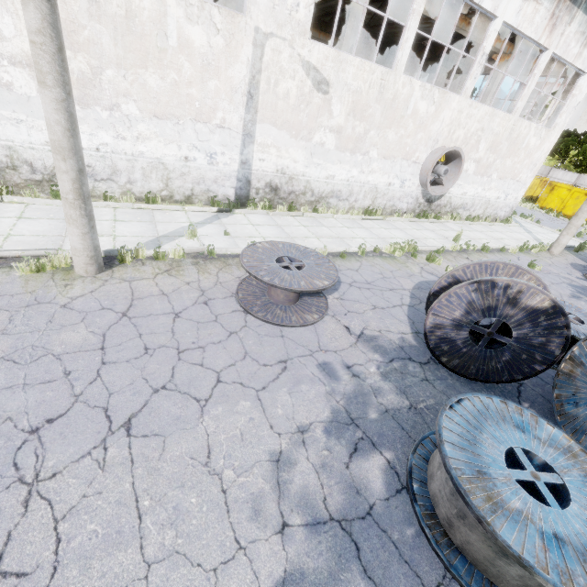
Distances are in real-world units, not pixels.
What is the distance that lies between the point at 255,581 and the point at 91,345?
147 inches

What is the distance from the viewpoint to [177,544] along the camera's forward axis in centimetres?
275

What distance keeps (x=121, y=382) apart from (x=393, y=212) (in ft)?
46.3

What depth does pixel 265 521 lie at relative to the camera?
9.98 feet

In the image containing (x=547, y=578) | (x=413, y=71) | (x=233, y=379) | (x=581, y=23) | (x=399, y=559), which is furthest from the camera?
(x=413, y=71)

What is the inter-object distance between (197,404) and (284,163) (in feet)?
31.2

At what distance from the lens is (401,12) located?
1936cm

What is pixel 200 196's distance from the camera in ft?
33.9

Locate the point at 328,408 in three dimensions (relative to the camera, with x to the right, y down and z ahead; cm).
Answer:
(52, 171, 436)

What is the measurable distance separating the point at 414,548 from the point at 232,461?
2152 millimetres

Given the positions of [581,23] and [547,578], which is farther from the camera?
[581,23]

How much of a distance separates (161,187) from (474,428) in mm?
10296

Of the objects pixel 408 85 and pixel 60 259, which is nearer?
pixel 60 259

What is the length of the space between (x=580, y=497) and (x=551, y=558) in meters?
0.94

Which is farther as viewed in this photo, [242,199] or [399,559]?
[242,199]

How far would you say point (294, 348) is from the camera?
529 centimetres

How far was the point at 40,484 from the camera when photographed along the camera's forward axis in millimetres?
2916

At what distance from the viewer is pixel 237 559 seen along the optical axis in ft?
9.03

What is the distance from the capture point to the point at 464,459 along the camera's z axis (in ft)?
10.2

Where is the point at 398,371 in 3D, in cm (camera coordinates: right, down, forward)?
(192, 142, 536)

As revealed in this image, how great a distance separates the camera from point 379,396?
4.76 metres

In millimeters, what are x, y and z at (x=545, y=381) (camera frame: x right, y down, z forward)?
(5150, 1792, 6004)

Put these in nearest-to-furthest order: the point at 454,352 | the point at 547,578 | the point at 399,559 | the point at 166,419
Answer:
the point at 547,578, the point at 399,559, the point at 166,419, the point at 454,352
